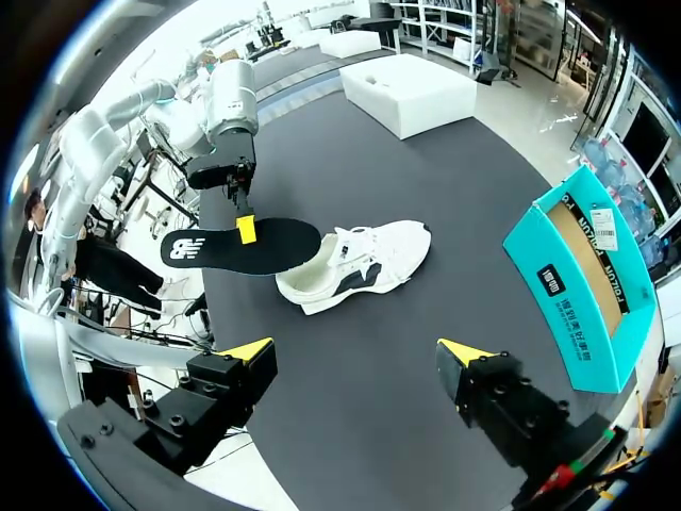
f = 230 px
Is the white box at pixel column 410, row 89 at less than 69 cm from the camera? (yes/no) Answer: yes
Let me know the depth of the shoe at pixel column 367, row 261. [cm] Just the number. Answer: 35.9
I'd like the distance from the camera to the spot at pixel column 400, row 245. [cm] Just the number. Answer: 38.3
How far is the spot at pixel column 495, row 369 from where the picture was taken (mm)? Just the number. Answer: 65
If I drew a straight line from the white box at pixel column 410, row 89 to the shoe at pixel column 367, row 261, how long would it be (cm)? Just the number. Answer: 47.0
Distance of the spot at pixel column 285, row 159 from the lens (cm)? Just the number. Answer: 62.1
